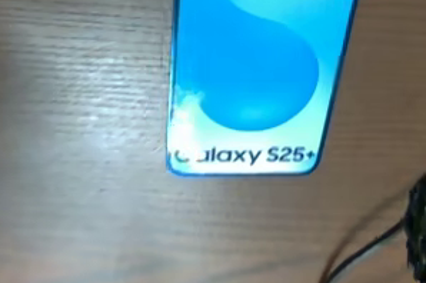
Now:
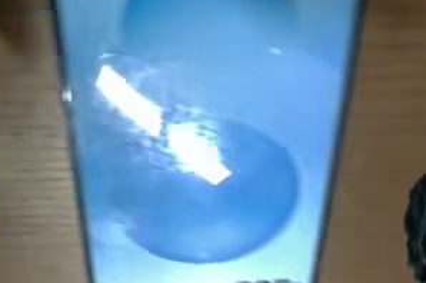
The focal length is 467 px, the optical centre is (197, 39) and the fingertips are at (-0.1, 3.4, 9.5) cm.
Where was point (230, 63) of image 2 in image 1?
out of view
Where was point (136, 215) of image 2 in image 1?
[207, 92]
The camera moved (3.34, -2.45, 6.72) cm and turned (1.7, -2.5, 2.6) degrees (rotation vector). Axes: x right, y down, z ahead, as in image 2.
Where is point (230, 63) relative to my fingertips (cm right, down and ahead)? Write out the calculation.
Same point in image 1: out of view, so can't triangulate
Depth ≈ 11.8 cm
Right of the camera = (x − centre x) × depth / focal length = (230 − 197) × 11.8 / 467 = 0.8 cm
Down from the camera = (y − centre y) × depth / focal length = (63 − 39) × 11.8 / 467 = 0.6 cm
From the fingertips = (right, down, depth) − fingertips = (0.8, 0.6, 11.8) − (-0.1, 3.4, 9.5) = (0.9, -2.8, 2.3) cm
If I closed now, would that point be between the fingertips? no
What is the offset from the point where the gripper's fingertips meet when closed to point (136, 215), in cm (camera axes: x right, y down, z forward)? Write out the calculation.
Same point in image 1: (207, 92)
Lens distortion: small
Corrected for the turn = (207, 92) rotated by (-1.7, 2.5, -2.6) degrees = (230, 105)
Parallax in y = 105 − 215 = -110 px
Pixels from centre = 105 − 39 = 66 px
Depth = (focal length × move down − pixels from centre × move ahead) / parallax = (467 × (-2.45) − 66 × 6.72) / (-110) = (-1144.15 − 443.52) / (-110) = -1587.67 / (-110) = 14.4 cm
Right of the camera = (x − centre x) × depth / focal length = (136 − 197) × 14.4 / 467 = -1.9 cm
Down from the camera = (y − centre y) × depth / focal length = (215 − 39) × 14.4 / 467 = 5.4 cm
From the fingertips = (right, down, depth) − fingertips = (-1.9, 5.4, 14.4) − (-0.1, 3.4, 9.5) = (-1.8, 2.0, 4.9) cm
If I closed now, would that point be between the fingertips? no
